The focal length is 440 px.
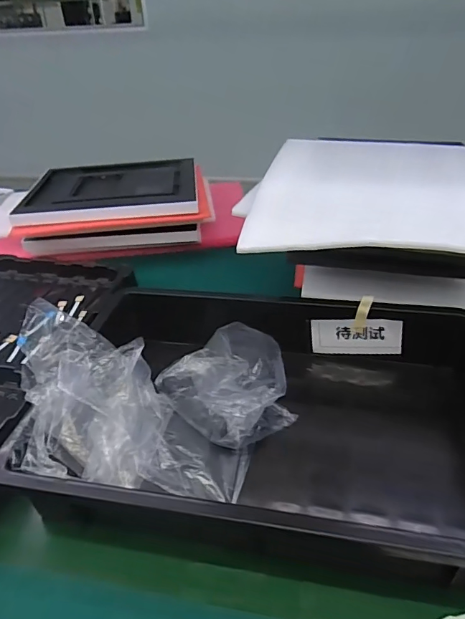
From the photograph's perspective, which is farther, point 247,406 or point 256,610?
point 247,406

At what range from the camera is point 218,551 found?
0.365 metres

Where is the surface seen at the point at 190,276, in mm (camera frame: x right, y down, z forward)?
(-68, -54, 718)

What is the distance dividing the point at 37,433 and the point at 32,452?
0.018m

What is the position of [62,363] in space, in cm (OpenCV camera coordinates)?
(-16.7, 5.3, 43.7)

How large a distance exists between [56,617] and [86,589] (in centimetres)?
2.6

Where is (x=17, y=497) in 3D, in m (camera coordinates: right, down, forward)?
(-0.203, 0.177, 0.419)

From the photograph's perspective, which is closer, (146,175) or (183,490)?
(183,490)

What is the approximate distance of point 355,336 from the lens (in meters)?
0.535

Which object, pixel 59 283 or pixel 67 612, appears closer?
pixel 67 612

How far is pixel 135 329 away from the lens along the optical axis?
22.73 inches

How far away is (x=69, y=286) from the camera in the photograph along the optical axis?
67.1 cm

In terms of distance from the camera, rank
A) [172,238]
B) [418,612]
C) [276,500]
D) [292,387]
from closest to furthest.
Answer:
[418,612] < [276,500] < [292,387] < [172,238]

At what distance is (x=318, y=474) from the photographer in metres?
0.427

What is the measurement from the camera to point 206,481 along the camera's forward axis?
39.9 cm

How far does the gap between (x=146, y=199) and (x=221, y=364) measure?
36.0cm

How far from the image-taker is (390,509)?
0.393 meters

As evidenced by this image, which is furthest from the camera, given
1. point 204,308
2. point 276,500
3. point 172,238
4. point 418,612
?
point 172,238

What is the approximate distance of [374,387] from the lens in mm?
547

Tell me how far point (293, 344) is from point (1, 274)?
0.466 meters

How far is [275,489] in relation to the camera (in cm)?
41.7

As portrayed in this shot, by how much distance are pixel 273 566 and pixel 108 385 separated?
0.215 m

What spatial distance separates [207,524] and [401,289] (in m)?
0.357
